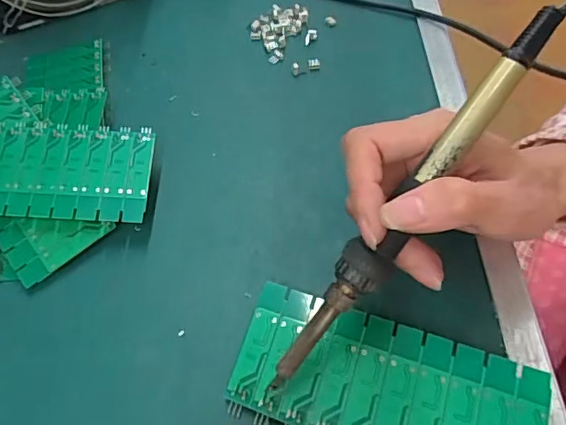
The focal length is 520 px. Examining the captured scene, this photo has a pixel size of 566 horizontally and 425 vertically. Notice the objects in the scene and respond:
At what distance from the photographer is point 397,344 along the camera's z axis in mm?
271

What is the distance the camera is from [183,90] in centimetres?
38.7

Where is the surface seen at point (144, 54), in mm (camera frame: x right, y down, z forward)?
(-113, -129, 412)

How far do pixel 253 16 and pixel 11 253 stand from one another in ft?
0.877

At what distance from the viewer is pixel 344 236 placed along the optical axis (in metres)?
0.318

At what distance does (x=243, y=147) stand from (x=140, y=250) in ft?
0.329

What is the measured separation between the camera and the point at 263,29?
0.415 m

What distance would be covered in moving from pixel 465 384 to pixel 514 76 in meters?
0.140

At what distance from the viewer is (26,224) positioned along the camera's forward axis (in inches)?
12.04

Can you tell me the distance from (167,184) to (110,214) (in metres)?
0.048

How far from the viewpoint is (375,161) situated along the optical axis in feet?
0.762

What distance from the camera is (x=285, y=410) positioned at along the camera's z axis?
0.852 ft

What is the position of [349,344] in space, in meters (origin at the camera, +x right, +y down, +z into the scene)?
(0.032, 0.065, 0.272)

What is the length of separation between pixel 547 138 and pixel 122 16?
344 mm

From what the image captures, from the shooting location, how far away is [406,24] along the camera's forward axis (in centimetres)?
41.4

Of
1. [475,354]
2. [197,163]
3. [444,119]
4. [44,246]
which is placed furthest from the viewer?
[197,163]

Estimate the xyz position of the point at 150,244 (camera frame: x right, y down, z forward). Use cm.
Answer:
(-8.1, 1.9, 31.7)

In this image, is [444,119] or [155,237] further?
[155,237]

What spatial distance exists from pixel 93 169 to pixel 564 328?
0.364 metres

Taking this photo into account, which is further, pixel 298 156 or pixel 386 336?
pixel 298 156

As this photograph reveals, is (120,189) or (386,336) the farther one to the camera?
(120,189)

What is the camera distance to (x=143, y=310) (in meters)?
0.296

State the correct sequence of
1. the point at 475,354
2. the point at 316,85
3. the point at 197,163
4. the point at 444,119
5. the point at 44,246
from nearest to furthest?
the point at 444,119 → the point at 475,354 → the point at 44,246 → the point at 197,163 → the point at 316,85
